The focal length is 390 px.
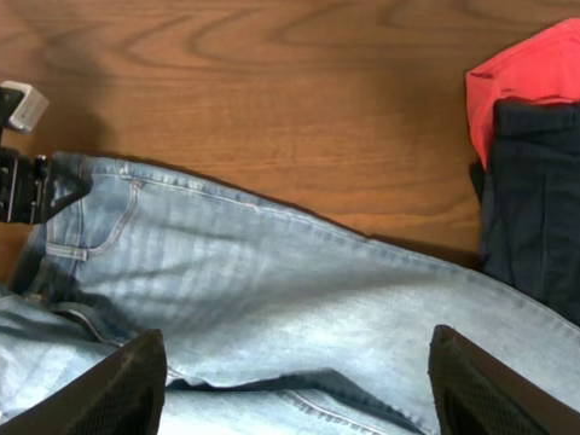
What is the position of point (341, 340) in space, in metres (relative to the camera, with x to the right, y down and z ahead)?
(0.052, 0.123, 0.393)

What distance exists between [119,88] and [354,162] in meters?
0.310

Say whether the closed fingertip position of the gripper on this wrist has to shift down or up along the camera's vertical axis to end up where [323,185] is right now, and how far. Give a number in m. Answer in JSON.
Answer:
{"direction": "up", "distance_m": 0.071}

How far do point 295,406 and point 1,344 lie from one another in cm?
29.1

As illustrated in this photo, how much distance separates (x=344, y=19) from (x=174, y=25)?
216 millimetres

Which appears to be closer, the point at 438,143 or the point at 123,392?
the point at 123,392

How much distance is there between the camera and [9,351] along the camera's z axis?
37.5 centimetres

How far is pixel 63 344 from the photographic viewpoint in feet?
1.239

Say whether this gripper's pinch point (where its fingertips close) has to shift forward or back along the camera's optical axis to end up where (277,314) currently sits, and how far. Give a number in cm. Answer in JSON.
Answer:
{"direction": "forward", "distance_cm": 30.0}

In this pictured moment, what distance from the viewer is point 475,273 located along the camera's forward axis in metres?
0.388

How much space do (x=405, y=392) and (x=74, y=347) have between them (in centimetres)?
33.5

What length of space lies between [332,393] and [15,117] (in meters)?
0.415

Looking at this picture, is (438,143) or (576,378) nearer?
(576,378)

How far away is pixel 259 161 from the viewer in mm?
462

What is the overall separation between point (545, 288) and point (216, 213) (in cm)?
35.0

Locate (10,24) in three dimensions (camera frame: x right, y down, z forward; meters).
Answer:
(-0.375, -0.259, 0.525)

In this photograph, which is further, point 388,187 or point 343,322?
point 388,187

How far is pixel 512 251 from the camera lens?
0.382 meters

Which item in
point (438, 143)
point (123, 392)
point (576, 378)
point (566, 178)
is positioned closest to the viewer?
point (123, 392)

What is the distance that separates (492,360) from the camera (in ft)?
0.253

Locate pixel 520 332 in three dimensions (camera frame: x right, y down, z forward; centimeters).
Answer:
(21.7, 10.8, 36.4)

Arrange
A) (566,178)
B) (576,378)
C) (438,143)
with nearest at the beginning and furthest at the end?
(576,378) → (566,178) → (438,143)

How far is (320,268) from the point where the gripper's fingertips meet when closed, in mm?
343

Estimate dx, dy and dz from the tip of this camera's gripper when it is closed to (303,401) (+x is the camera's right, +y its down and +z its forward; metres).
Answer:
(0.013, 0.154, 0.305)

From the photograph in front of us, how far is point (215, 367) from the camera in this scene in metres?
0.381

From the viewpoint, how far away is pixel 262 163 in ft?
1.514

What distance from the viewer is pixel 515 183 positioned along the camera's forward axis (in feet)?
1.276
